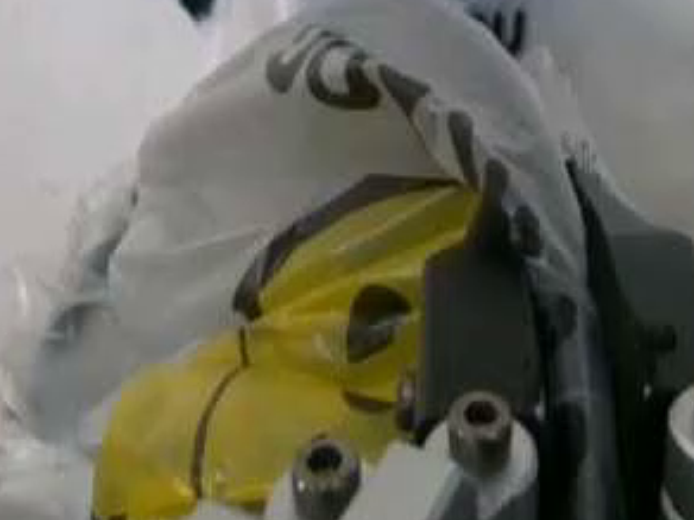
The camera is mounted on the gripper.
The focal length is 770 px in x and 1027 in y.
Please determine how far apart the surface at (200, 328) and the surface at (683, 212) are. Answer in inches. 10.4
Seen from the camera, which is farther off, the surface at (486, 243) or the surface at (683, 212)? surface at (683, 212)
What distance is the surface at (200, 176) from the camera at? Answer in inches. 6.8
farther from camera: the surface at (200, 328) or the surface at (631, 32)? surface at (631, 32)
